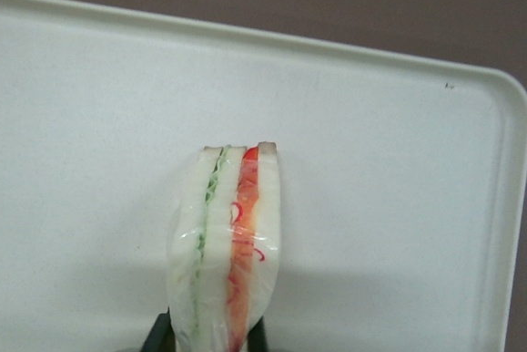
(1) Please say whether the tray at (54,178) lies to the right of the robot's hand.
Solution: No
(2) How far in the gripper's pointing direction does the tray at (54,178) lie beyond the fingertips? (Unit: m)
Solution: 0.061 metres
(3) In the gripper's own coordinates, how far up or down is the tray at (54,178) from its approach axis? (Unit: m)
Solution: Up by 0.068 metres
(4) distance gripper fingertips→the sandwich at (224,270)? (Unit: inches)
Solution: 1.7 inches
